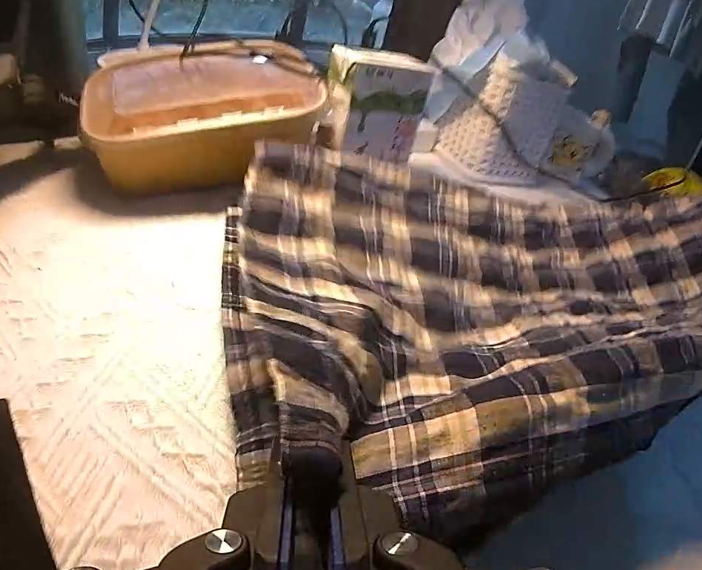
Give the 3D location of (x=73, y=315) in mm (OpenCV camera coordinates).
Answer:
(-133, 12, 191)

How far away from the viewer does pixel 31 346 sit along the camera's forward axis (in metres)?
0.17

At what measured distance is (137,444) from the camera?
15.3cm

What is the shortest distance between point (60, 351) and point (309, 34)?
205.3 cm

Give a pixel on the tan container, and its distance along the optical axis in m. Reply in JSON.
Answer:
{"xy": [195, 137], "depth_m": 0.263}

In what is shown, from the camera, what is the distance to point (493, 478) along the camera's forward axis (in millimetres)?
131

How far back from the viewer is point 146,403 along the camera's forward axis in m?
0.17

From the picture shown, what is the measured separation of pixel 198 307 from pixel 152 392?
55 millimetres

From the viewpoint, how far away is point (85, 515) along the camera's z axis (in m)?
0.13

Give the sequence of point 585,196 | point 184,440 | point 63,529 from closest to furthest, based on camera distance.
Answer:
point 63,529, point 184,440, point 585,196

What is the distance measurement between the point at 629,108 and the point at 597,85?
21.6 cm

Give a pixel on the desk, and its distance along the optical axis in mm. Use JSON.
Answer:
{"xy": [106, 337], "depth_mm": 187}

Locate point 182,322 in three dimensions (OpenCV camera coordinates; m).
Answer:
(-0.080, 0.017, 0.207)

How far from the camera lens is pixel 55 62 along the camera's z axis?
0.26 m

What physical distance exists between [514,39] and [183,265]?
33.2 centimetres

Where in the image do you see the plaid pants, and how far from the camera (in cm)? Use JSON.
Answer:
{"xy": [500, 308], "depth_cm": 23.0}

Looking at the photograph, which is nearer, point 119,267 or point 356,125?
point 119,267

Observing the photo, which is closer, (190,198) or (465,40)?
(190,198)

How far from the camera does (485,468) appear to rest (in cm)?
13.2

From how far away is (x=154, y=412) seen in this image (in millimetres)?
167
